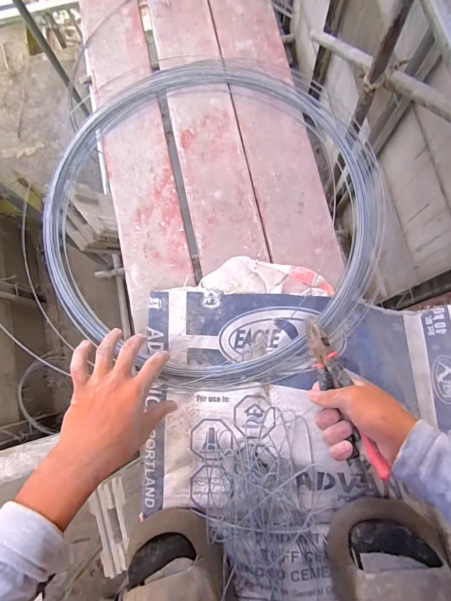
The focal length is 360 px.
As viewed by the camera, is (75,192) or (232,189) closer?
(232,189)

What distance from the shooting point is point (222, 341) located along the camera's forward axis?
50.2cm

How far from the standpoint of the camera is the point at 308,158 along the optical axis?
55.5cm

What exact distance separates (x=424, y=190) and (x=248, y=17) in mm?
1150

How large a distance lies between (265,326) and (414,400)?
0.224 m

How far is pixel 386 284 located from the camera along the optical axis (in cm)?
200.8

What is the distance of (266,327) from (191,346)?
0.108 m

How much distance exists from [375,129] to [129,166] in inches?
58.07

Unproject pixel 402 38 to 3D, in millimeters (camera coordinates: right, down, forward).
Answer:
(627, -930, 1285)

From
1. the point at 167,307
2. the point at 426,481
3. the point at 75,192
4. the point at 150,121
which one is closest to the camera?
the point at 426,481

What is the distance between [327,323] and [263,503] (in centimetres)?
24.3

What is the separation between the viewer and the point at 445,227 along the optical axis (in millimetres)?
1391

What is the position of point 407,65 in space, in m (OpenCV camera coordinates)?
(0.647, -0.836, 1.288)

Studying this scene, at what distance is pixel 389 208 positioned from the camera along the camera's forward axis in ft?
5.737

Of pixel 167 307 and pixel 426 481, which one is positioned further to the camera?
pixel 167 307

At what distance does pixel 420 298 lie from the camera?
5.289 ft

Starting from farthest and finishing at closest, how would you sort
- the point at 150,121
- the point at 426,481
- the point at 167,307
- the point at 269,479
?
the point at 150,121, the point at 167,307, the point at 269,479, the point at 426,481

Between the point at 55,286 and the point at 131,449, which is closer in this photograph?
the point at 131,449

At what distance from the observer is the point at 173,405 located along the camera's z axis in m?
0.436

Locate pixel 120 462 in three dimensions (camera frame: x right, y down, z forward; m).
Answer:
(-0.105, 0.161, 0.361)

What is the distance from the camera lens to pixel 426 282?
1578 mm

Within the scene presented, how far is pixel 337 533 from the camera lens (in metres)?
0.440

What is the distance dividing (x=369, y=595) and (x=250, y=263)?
0.408 meters
